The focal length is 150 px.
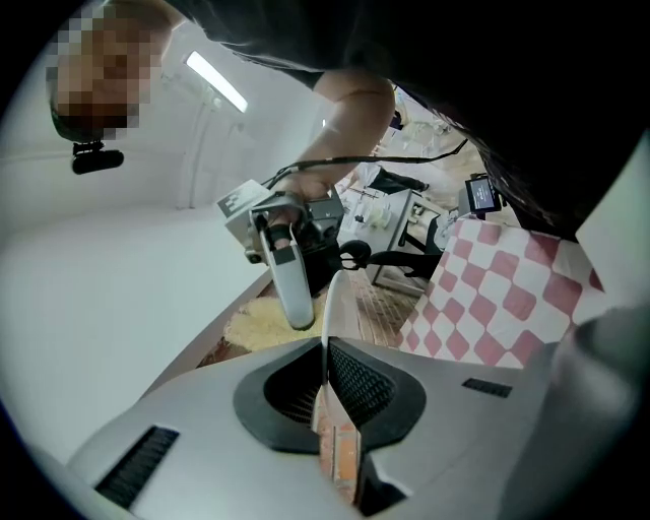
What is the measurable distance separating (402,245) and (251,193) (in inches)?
47.48

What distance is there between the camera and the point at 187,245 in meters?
0.633

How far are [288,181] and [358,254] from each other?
0.580m

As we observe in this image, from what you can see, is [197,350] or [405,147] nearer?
[197,350]

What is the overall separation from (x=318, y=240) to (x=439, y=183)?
2.843 meters

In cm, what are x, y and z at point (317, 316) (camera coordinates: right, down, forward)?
(-0.5, 5.1, 13.7)

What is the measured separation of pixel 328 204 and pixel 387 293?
116.5 cm

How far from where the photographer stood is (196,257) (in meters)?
0.563

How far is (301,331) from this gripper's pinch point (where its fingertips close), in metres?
0.033

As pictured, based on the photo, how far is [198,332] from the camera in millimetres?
276

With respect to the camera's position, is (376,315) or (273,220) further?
(376,315)

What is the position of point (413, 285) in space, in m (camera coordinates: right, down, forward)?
(0.840, 0.229, 1.290)

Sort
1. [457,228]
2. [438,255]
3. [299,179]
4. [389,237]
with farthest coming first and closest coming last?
[389,237], [438,255], [457,228], [299,179]

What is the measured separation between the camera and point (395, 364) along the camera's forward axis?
6.5 cm

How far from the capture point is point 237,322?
5.00 inches

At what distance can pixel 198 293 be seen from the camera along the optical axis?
0.389 metres

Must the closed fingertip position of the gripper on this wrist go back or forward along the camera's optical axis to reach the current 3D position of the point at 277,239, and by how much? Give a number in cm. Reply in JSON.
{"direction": "forward", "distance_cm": 4.4}

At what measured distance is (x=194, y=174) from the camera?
4.207 ft

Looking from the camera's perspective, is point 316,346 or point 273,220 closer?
point 316,346

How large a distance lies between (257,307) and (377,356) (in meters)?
0.120

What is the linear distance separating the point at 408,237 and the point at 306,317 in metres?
1.248

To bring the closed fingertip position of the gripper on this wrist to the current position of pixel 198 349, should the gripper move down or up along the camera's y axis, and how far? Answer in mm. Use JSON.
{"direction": "down", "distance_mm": 157}

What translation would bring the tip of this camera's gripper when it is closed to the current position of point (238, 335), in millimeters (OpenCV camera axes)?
(-82, 12, 8)

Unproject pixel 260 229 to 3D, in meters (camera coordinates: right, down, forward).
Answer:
(-0.067, -0.035, 0.156)

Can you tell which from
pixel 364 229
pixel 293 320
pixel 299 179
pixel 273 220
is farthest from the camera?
pixel 364 229

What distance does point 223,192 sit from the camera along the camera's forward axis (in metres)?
2.201

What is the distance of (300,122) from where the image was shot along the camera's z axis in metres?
2.165
